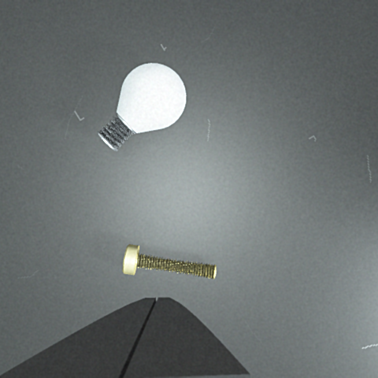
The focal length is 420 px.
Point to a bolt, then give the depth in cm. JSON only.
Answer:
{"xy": [175, 265], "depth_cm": 21.5}

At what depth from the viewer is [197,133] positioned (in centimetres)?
22.4

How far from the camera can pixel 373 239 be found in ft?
0.742

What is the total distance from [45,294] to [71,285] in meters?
0.015

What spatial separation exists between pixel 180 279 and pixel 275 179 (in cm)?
7.4

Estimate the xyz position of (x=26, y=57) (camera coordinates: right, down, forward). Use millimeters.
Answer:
(-85, -69, 223)

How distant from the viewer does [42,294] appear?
226mm

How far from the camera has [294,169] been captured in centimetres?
22.5

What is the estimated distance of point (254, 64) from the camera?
0.224m

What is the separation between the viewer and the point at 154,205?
0.225 metres

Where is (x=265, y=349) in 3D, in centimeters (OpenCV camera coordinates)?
(4.1, 8.7, 22.7)

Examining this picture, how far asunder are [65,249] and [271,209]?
0.367ft

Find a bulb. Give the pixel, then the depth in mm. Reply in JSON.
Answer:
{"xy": [146, 103], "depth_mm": 193}

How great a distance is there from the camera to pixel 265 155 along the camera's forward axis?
0.738ft

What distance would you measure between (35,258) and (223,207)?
10.4 cm

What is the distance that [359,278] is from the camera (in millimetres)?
227
